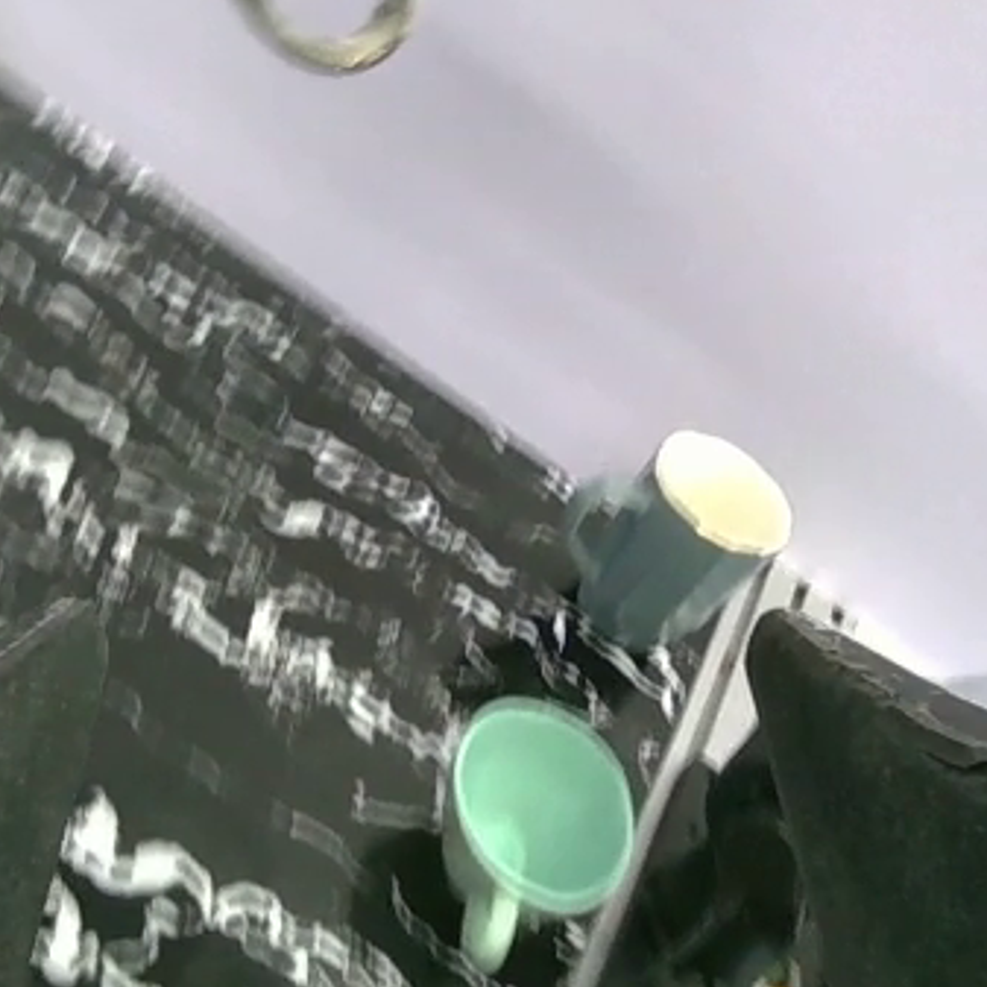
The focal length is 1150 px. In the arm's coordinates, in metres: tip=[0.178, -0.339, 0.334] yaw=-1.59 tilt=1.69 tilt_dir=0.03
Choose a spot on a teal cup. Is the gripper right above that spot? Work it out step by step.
Teal cup: pixel (537, 818)
Spot straight below the gripper: below the image
Offset right in the image ~ 0.189 m
Offset up in the image ~ 0.192 m
Image right, in the arm's axes = (cos(yaw), sin(yaw)) = (cos(-1.59), sin(-1.59)) = (-0.019, -1.000)
Image up, in the arm's axes = (-sin(yaw), cos(yaw)) = (1.000, -0.019)
Move = offset right * image right + offset up * image up = 0.189 * (-0.019, -1.000) + 0.192 * (1.000, -0.019) = (0.188, -0.193) m
Goal = tip + move = (0.178, -0.339) + (0.188, -0.193) = (0.366, -0.532) m
Distance to move = sqrt(0.188**2 + (-0.193)**2) = 0.269 m
Lined up (within 0.02 m)? 0.269 >= 0.02, so no
